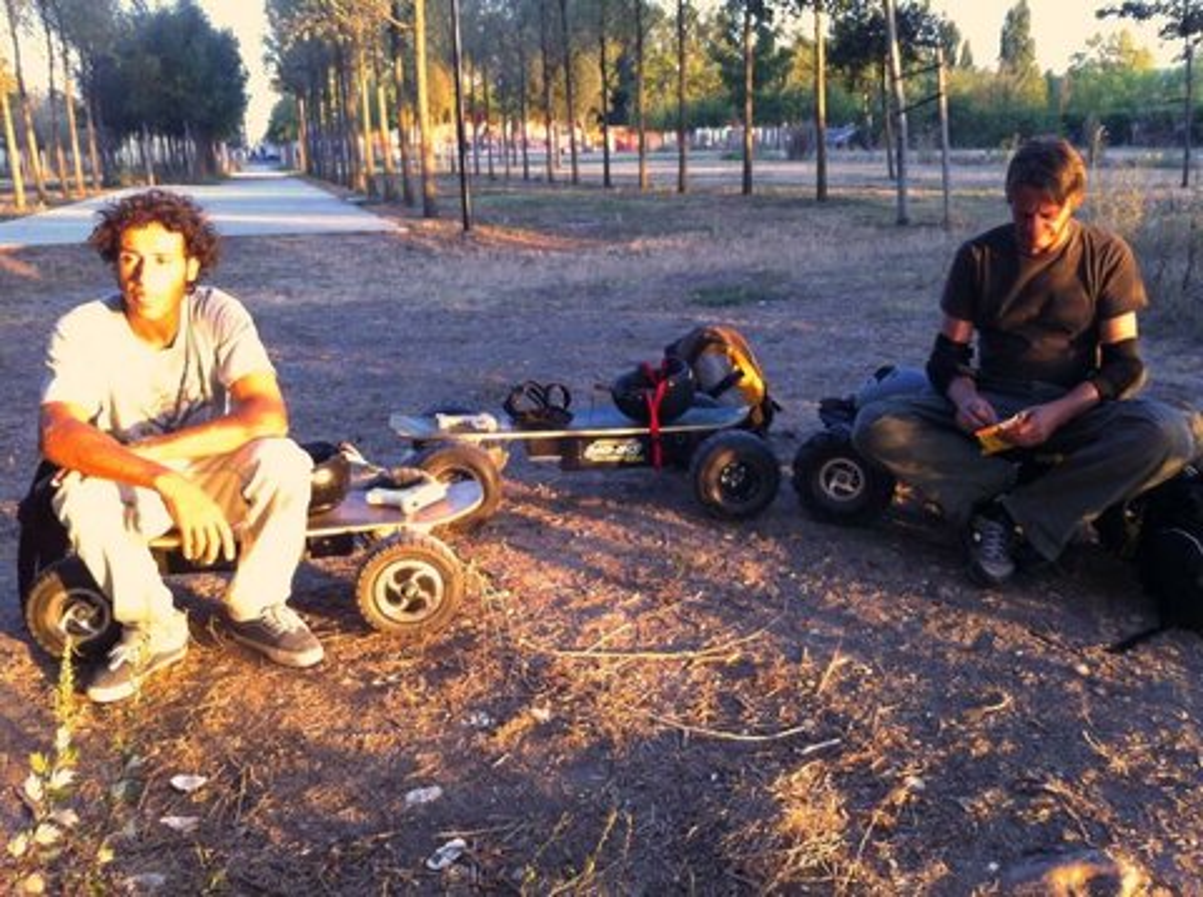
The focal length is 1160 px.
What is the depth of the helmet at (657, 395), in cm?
493.0
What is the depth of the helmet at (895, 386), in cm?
460.9
